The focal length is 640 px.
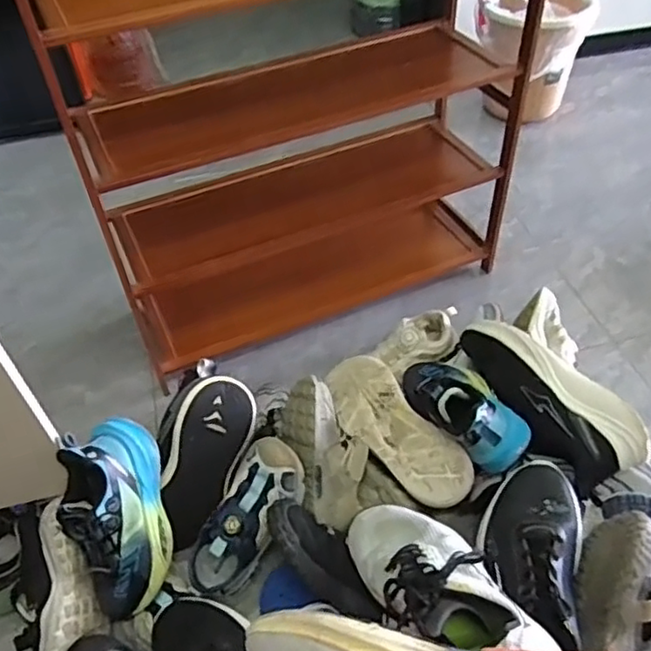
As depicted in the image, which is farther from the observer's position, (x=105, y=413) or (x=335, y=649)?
(x=105, y=413)

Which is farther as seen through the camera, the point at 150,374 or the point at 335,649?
the point at 150,374

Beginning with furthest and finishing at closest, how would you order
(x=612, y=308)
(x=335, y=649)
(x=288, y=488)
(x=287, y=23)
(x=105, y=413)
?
(x=287, y=23) → (x=612, y=308) → (x=105, y=413) → (x=288, y=488) → (x=335, y=649)

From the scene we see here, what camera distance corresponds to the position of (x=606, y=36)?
1.980 m

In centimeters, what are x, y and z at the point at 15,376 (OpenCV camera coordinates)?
(-31.9, 5.3, 65.3)

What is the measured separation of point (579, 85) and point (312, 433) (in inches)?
50.13

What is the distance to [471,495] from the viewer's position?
0.857m

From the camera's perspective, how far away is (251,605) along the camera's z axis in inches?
31.91

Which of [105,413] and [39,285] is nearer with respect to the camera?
[105,413]

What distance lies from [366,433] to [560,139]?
3.426ft

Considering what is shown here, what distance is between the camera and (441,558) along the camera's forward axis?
649mm

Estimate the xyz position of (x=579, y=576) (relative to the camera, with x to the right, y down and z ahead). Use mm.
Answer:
(295, 292, 734)

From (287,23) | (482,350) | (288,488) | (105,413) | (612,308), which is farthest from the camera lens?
(287,23)

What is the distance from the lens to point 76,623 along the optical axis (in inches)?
29.11

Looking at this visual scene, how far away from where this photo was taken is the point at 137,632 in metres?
0.792

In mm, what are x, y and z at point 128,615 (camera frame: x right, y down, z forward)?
(-240, 354, 769)

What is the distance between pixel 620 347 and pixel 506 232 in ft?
1.083

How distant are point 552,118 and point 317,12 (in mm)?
1041

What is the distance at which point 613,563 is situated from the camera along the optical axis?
687 millimetres

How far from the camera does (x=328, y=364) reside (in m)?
1.104

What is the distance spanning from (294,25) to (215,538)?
6.505 ft

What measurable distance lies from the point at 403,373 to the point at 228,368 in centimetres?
30.2

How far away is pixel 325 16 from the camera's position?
2.247m
